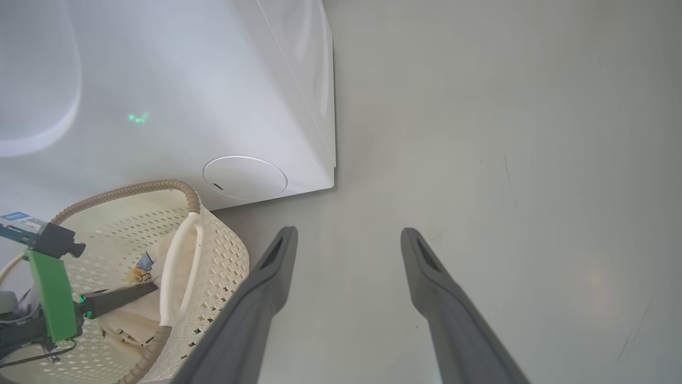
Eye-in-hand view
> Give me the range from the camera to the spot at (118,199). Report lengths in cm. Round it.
Somewhere near 32 cm.
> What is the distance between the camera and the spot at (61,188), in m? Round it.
0.34 m or so.
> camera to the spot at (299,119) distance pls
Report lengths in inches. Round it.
Around 11 in.
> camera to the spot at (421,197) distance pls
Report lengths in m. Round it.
Close to 0.35 m.
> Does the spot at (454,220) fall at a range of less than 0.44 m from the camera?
Yes
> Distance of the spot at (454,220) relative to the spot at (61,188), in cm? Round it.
About 52 cm.
